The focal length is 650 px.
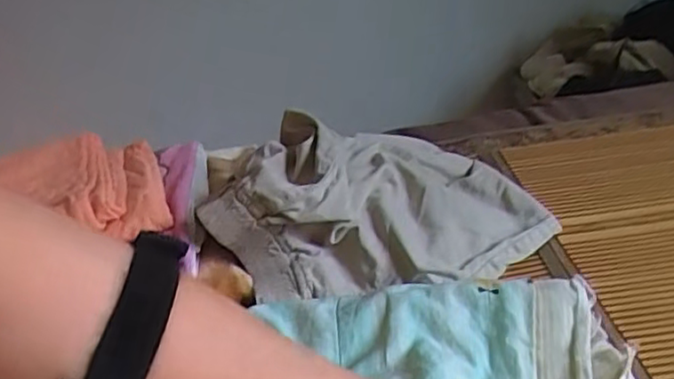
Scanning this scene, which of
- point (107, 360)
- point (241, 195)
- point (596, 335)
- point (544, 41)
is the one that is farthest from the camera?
point (544, 41)

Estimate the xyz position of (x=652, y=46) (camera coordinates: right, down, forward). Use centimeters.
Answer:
(58.0, -26.3, 120.5)

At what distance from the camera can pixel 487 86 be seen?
4.730ft

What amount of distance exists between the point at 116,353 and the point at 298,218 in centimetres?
35.2

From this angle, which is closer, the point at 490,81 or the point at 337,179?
the point at 337,179

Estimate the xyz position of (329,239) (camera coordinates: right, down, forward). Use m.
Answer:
(-0.007, 0.046, 0.606)

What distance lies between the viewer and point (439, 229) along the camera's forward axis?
2.056 feet

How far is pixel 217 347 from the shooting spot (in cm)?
26.4

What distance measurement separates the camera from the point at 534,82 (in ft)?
4.544

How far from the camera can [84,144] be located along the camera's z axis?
704mm

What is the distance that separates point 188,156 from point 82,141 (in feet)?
0.372

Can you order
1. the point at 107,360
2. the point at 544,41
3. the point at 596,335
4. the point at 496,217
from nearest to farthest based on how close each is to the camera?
the point at 107,360, the point at 596,335, the point at 496,217, the point at 544,41

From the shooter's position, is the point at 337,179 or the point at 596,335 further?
the point at 337,179

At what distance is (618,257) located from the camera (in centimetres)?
64.3

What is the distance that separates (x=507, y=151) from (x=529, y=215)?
0.587ft

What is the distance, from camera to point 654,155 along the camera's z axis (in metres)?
0.768

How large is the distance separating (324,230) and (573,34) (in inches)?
39.74

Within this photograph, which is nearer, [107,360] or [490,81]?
[107,360]

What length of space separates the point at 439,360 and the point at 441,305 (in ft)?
0.191

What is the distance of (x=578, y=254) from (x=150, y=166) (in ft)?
1.487

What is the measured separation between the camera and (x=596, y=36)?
4.320 ft

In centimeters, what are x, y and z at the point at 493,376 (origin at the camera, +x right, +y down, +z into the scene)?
(11.3, 13.6, 47.5)

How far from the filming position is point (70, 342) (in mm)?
237
